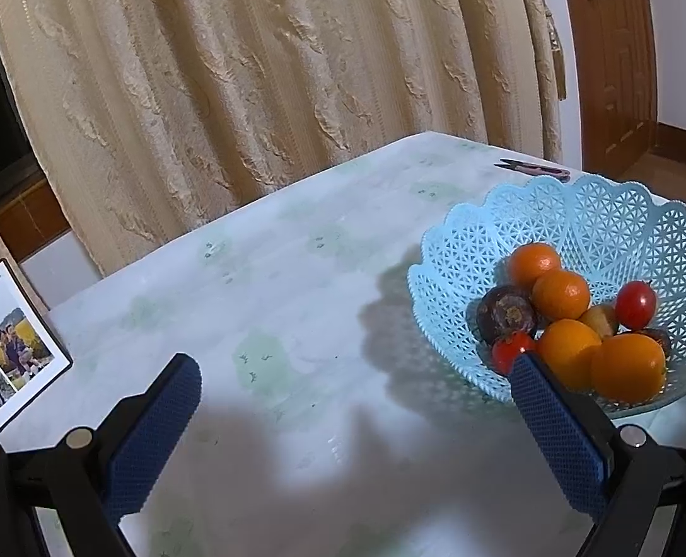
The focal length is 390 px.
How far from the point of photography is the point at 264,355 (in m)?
0.294

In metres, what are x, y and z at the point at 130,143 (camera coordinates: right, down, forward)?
(-0.354, -0.214, 0.546)

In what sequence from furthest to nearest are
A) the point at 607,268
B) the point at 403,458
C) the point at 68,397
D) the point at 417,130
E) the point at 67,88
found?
the point at 417,130
the point at 67,88
the point at 68,397
the point at 607,268
the point at 403,458

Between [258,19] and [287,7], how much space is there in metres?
0.078

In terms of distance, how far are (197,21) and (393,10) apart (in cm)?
38.6

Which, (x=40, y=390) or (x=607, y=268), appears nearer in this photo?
(x=607, y=268)

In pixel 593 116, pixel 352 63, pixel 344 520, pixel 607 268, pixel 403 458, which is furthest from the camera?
pixel 593 116

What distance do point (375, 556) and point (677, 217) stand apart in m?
0.284

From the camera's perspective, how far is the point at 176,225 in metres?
0.627

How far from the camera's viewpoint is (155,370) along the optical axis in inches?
12.20

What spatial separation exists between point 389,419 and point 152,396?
16.5 centimetres

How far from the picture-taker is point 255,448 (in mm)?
226

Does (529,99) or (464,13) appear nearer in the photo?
(464,13)

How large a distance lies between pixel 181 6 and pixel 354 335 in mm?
556

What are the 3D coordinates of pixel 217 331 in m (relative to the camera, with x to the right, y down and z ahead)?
(-0.111, 0.048, 0.331)

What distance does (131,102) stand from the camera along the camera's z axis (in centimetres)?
47.8

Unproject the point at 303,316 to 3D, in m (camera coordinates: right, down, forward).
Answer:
(-0.032, 0.031, 0.318)

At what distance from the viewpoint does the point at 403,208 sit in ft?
1.339

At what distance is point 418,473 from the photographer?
7.32 inches

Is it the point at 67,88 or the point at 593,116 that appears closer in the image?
the point at 67,88

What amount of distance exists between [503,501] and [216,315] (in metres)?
0.286

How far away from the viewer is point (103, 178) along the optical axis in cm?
57.5

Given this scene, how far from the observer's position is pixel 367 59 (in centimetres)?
72.2
